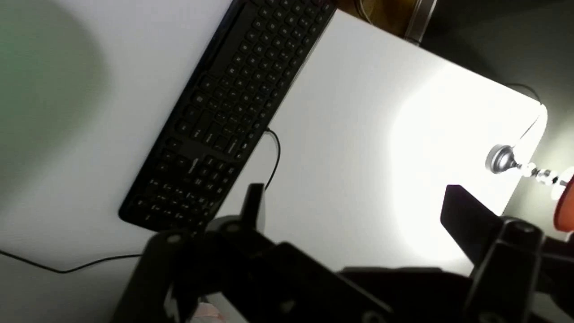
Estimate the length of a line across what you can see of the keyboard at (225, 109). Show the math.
Actual size ≈ 13.5 cm
Edge pixels: (185, 86), (264, 132)
Apparent size = sqrt((264 - 185)^2 + (132 - 86)^2) = 91 px
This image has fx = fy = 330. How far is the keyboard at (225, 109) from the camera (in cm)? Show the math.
Depth = focal length * actual size / apparent size = 330 * 13.5 / 91 = 49.0 cm
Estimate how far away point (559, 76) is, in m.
0.977
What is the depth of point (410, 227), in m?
0.813
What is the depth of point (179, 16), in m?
0.434
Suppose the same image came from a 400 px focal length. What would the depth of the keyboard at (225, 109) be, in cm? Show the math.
Depth = focal length * actual size / apparent size = 400 * 13.5 / 91 = 59.3 cm
